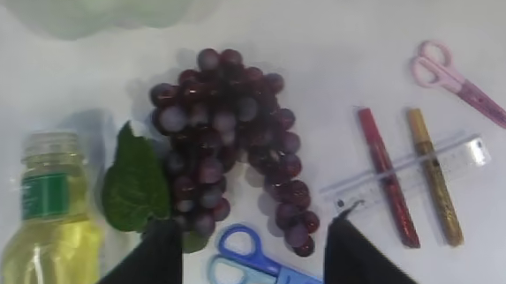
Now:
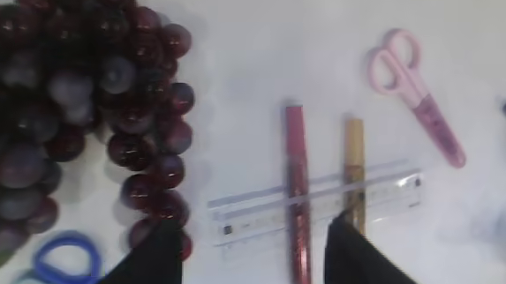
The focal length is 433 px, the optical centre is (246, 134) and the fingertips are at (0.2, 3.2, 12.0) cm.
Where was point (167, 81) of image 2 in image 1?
[276, 108]
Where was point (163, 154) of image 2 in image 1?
[284, 156]
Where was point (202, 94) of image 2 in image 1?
[299, 113]
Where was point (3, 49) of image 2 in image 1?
[187, 105]
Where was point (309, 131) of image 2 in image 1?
[380, 125]
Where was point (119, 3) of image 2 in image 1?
[237, 68]
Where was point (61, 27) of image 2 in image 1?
[210, 88]
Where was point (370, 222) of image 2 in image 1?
[449, 182]
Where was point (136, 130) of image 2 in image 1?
[264, 143]
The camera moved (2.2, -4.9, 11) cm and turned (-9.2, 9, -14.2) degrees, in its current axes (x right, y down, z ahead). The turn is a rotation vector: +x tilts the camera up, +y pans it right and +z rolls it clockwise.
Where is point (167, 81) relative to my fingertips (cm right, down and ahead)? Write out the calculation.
Same point in image 1: (276, 108)
Lens distortion: small
Corrected for the turn = (276, 108) rotated by (9.2, -9, 14.2) degrees = (223, 37)
Parallax in x = 223 - 167 = 56 px
Pixels from centre = 223 - 246 = -23 px
Depth = (focal length * move right - pixels from centre * move ahead) / parallax = (433 * 2.2 - (-23) * 11) / 56 = (952.6 - (-253)) / 56 = 1205.6 / 56 = 21.5 cm
Right of the camera = (x - centre x) * depth / focal length = (167 - 246) * 21.5 / 433 = -3.9 cm
Down from the camera = (y - centre y) * depth / focal length = (81 - 134) * 21.5 / 433 = -2.6 cm
Offset = (right, down, depth) - fingertips = (-3.9, -2.6, 21.5) - (0.2, 3.2, 12.0) = (-4.1, -5.8, 9.5) cm
Would the fingertips close on that exact spot? no
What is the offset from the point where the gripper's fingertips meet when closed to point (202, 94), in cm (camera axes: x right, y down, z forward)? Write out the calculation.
Same point in image 1: (299, 113)
Lens distortion: small
Corrected for the turn = (299, 113) rotated by (9.2, -9, 14.2) degrees = (244, 49)
Parallax in y = 49 - 94 = -45 px
Pixels from centre = 49 - 134 = -85 px
Depth = (focal length * move down - pixels from centre * move ahead) / parallax = (433 * (-4.9) - (-85) * 11) / (-45) = (-2121.7 - (-935)) / (-45) = -1186.7 / (-45) = 26.4 cm
Right of the camera = (x - centre x) * depth / focal length = (202 - 246) * 26.4 / 433 = -2.7 cm
Down from the camera = (y - centre y) * depth / focal length = (94 - 134) * 26.4 / 433 = -2.4 cm
Offset = (right, down, depth) - fingertips = (-2.7, -2.4, 26.4) - (0.2, 3.2, 12.0) = (-2.9, -5.6, 14.4) cm
Would the fingertips close on that exact spot? no
